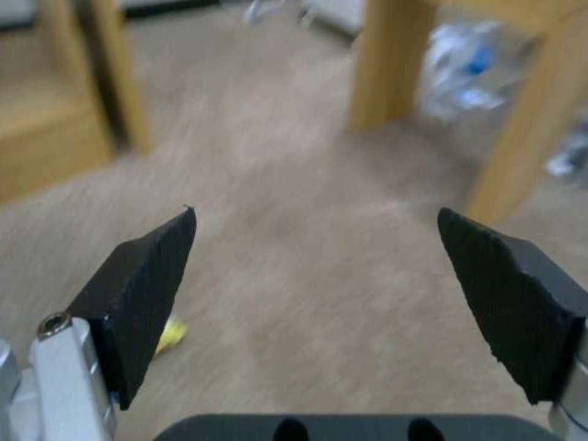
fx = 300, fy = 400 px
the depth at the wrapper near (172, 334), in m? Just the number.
0.410
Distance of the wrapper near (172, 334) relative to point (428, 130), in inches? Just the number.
29.3
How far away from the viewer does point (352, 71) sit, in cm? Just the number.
101.3
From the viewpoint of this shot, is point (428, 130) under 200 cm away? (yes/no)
yes
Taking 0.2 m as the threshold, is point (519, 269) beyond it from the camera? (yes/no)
no
